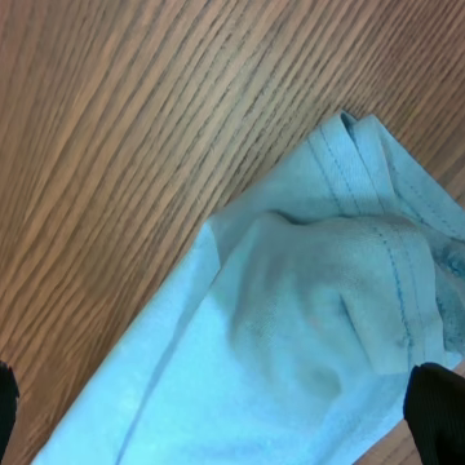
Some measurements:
Does the cloth at x=341, y=282 lie on the left-hand or right-hand side of the gripper? Tell me briefly.

The cloth at x=341, y=282 is positioned to the gripper's right.

After going 40 mm forward, am I still short of the cloth at x=341, y=282? Return a boolean.

True

